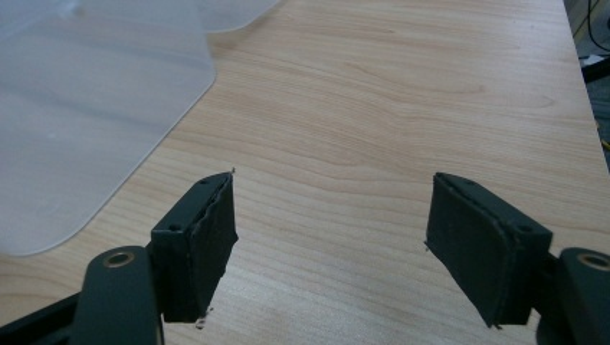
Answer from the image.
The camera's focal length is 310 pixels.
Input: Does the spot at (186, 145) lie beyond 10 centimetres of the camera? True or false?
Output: True.
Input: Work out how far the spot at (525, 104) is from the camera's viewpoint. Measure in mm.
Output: 203
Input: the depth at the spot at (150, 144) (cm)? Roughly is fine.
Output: 20
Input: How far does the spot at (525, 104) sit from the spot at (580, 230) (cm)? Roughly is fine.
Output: 9
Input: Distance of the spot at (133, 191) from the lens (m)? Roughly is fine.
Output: 0.18
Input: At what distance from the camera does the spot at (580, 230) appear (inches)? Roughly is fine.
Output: 6
